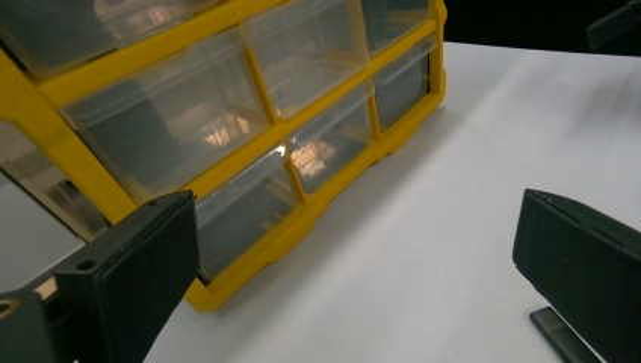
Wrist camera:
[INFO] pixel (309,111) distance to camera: 28.8 centimetres
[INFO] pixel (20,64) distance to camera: 15.8 centimetres
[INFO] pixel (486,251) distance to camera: 27.9 centimetres
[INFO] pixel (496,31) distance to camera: 106.9 centimetres
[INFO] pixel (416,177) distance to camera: 36.2 centimetres
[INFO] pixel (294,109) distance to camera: 27.3 centimetres
